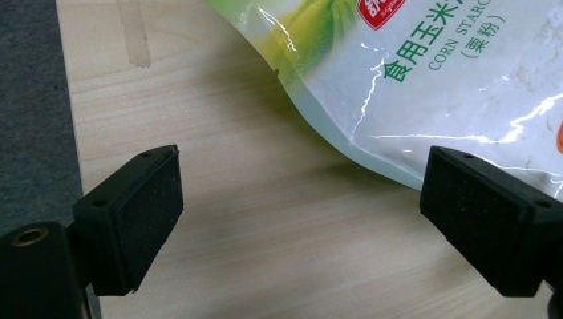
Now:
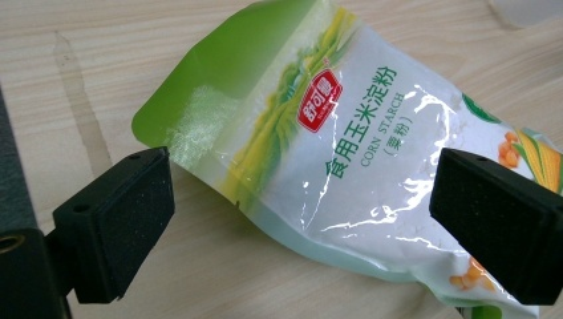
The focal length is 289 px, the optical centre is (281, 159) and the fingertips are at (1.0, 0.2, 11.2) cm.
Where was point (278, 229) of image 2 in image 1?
[320, 121]
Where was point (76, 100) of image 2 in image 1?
out of view
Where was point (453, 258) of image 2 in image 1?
[545, 181]
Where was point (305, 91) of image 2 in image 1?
out of view
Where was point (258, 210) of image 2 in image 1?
[299, 91]
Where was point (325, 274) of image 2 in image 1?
[373, 199]
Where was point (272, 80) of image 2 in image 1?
out of view
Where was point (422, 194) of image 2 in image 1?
[507, 102]
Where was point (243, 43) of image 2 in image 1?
out of view
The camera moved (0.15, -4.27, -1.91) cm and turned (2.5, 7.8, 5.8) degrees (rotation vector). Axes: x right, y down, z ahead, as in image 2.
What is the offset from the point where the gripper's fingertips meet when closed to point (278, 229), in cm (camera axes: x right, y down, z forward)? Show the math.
Same point in image 1: (320, 121)
Lens distortion: small
With the camera's turn undone = (320, 121) rotated by (-2.5, -7.8, -5.8) degrees = (277, 132)
Parallax in y = 132 - 229 = -97 px
Pixels from centre = 132 - 159 = -27 px
Depth = (focal length * move down - pixels from centre * move ahead) / parallax = (289 * (-4.27) - (-27) * (-1.91)) / (-97) = (-1234.03 - 51.57) / (-97) = -1285.6 / (-97) = 13.3 cm
Right of the camera = (x - centre x) * depth / focal length = (278 - 281) * 13.3 / 289 = -0.1 cm
Down from the camera = (y - centre y) * depth / focal length = (229 - 159) * 13.3 / 289 = 3.2 cm
Offset = (right, down, depth) - fingertips = (-0.1, 3.2, 13.3) - (1.0, 0.2, 11.2) = (-1.1, 3.0, 2.1) cm
Is that point where the fingertips would close? no
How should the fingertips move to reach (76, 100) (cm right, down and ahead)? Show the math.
Same point in image 1: out of view, so can't triangulate
Estimated depth ~ 15.0 cm
Right of the camera ~ -10.8 cm
Down from the camera ~ -3.1 cm
Offset = (right, down, depth) - fingertips = (-10.8, -3.1, 15.0) - (1.0, 0.2, 11.2) = (-11.8, -3.3, 3.8) cm
Is that point where the fingertips would close? no
